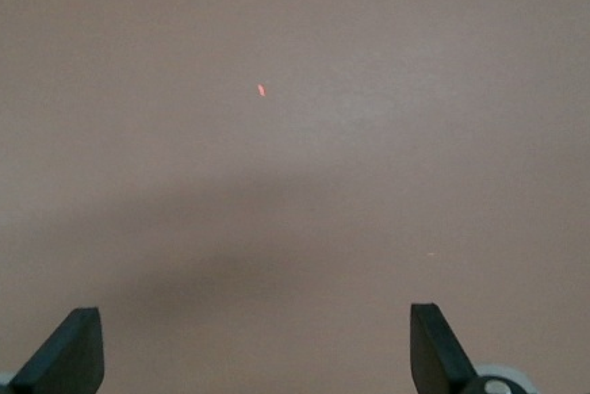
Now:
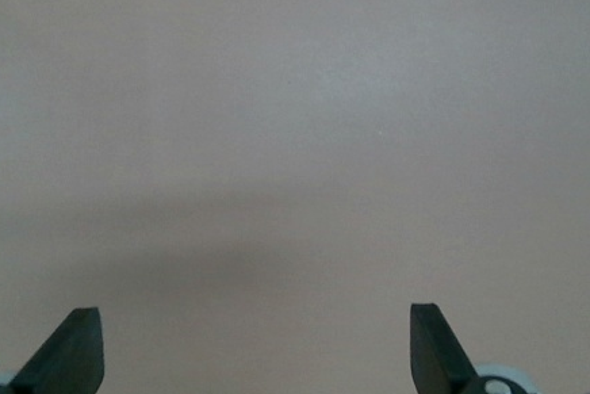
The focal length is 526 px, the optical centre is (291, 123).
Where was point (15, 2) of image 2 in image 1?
out of view
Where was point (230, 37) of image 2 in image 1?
[236, 164]
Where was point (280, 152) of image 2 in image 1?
[314, 294]
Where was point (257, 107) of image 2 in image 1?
[279, 244]
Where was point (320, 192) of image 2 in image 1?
[368, 337]
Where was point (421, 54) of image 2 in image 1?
[465, 154]
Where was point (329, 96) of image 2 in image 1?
[363, 219]
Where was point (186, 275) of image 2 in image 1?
out of view
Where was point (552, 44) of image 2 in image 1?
out of view
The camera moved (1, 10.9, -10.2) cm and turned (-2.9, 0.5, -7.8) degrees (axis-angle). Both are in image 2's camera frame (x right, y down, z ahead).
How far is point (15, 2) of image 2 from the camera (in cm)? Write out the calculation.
Same point in image 1: out of view, so can't triangulate
Depth ≈ 62.1 cm
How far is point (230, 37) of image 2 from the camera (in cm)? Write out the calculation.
Same point in image 1: (236, 164)
Lens distortion: small
Without the rotation = (236, 164) rotated by (2.9, -0.5, 7.8) degrees = (228, 129)
Disparity in y = 129 - 37 = 92 px
Pixels from centre = 129 - 123 = 6 px
Depth = (focal length × move down - pixels from centre × move ahead) / disparity = (526 × 10.9 - 6 × (-10.2)) / 92 = (5733.4 - (-61.2)) / 92 = 5794.6 / 92 = 63.0 cm
